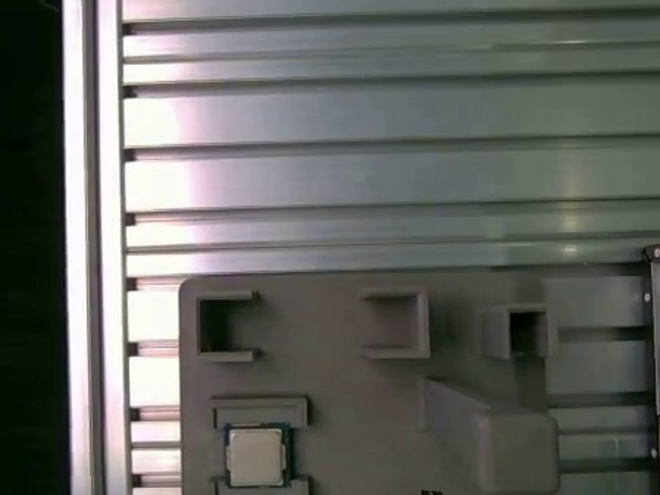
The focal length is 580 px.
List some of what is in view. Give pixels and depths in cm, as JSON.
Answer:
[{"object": "plate", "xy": [338, 384], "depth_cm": 34.3}, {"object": "cpu", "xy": [257, 457], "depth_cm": 32.2}]

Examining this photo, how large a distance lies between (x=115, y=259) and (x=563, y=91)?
0.30 m

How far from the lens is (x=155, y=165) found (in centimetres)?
35.9

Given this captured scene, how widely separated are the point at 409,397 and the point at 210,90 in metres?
0.23

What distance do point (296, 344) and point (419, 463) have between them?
4.02 inches

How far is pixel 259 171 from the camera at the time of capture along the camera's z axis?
36.2cm

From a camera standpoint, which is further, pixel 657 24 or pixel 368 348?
pixel 657 24

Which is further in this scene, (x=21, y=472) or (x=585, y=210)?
(x=21, y=472)

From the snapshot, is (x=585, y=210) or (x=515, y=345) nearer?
(x=515, y=345)

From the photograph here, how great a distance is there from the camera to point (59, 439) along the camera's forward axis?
45.26 inches

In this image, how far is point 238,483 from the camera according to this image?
32.1cm

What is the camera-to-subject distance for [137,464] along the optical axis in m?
0.34

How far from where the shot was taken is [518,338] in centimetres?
34.4

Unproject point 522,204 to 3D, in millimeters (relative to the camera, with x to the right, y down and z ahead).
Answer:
(118, -26, 368)

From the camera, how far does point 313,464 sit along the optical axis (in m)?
0.34

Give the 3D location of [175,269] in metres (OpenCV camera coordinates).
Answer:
(-0.095, 0.014, 0.353)

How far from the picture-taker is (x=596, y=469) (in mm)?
352

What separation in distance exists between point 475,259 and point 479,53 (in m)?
0.13
